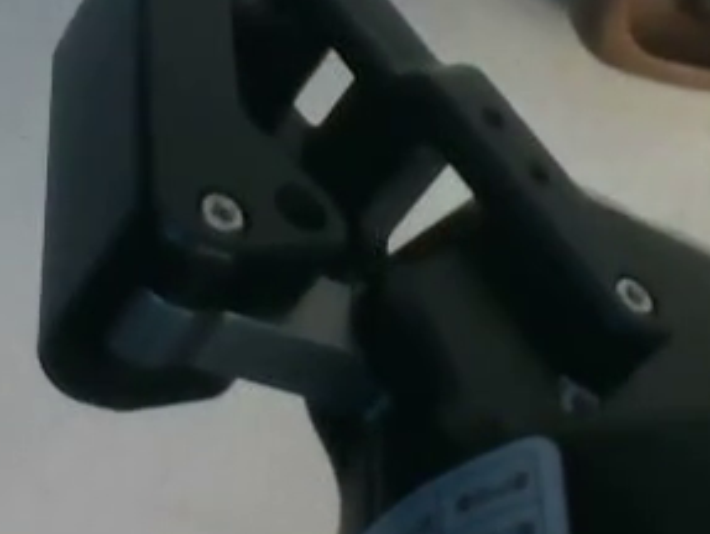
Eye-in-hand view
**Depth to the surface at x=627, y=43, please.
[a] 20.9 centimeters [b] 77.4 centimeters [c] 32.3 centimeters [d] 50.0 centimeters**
c

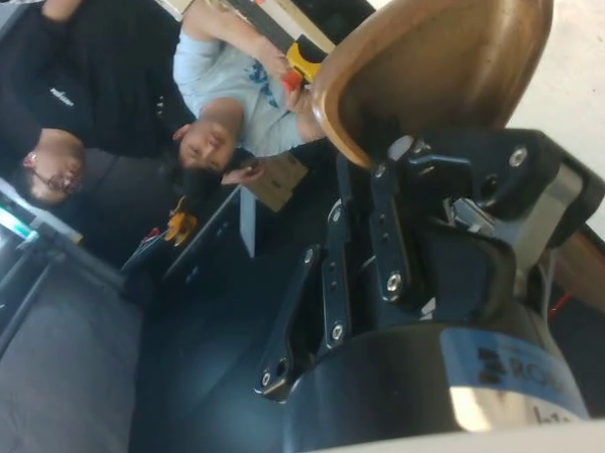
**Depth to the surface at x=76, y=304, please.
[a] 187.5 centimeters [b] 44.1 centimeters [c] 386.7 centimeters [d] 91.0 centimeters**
c

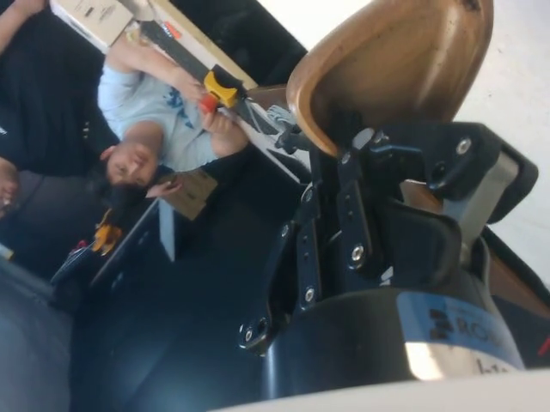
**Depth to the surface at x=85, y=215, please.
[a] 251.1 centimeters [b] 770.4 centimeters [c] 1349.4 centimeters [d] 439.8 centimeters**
d

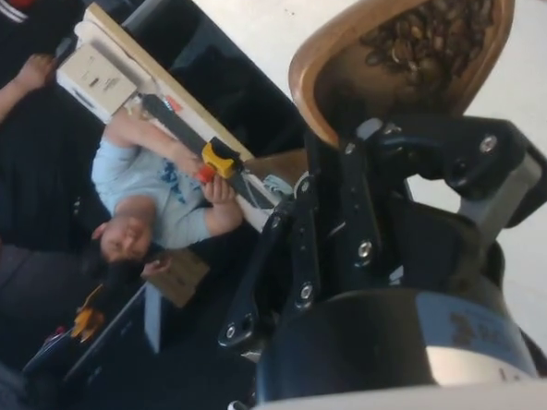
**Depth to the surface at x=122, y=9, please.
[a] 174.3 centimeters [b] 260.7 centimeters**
a

